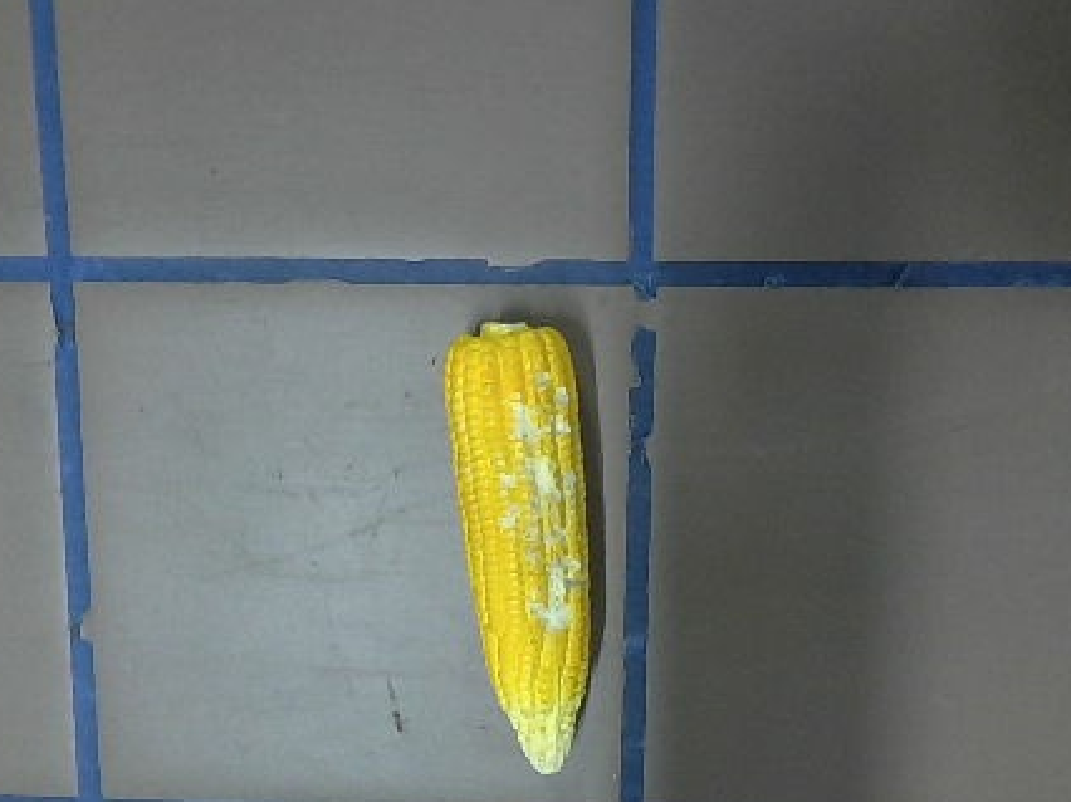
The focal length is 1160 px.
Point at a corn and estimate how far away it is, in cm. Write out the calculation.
Location: (511, 378)
Edges: (505, 326), (543, 772)
Size in the image = √((543 - 505)² + (772 - 326)²) = 448 px
Actual size ≈ 18.8 cm
Depth = focal length × actual size / size in the image = 1160 × 18.8 / 448 = 48.7 cm
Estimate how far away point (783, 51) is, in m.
0.453
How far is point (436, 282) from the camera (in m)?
0.474
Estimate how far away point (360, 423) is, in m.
0.488
